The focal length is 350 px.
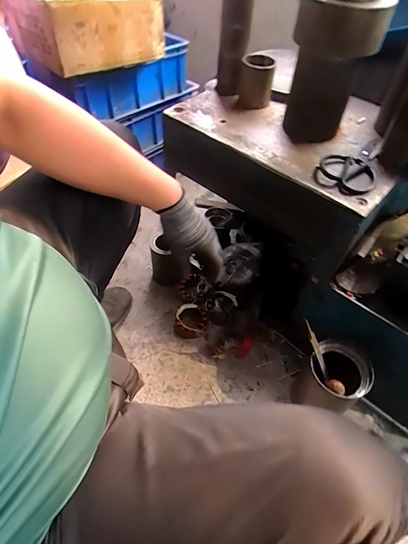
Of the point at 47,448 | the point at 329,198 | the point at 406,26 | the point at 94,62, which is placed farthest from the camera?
the point at 94,62

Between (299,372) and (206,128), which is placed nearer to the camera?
(206,128)

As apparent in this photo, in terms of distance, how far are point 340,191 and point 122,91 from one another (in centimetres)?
69.3

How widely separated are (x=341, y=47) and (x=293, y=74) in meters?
0.14

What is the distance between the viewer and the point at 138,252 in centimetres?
105.1

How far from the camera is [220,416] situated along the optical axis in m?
0.37

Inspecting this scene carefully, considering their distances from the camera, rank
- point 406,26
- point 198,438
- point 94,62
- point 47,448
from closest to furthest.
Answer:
1. point 47,448
2. point 198,438
3. point 406,26
4. point 94,62

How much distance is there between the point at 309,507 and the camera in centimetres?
28.5

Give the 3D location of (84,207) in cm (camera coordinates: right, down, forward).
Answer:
(-18.8, -10.1, 55.3)

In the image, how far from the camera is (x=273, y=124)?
716mm

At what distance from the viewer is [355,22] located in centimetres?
54.8

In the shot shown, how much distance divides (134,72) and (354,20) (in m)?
0.61

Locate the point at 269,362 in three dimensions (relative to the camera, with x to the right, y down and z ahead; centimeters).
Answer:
(16.0, 22.0, 85.6)

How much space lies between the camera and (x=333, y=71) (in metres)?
0.61

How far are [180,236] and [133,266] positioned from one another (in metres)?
0.50

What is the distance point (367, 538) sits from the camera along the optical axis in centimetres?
29.5

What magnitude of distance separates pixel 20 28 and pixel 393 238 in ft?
3.13

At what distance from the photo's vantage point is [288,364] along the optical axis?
852 mm

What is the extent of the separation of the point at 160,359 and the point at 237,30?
719 millimetres

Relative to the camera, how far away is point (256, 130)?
69.3 centimetres

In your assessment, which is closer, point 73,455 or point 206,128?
point 73,455

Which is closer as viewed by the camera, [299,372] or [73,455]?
[73,455]

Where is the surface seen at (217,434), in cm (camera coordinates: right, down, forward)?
(1.3, 15.7, 34.0)
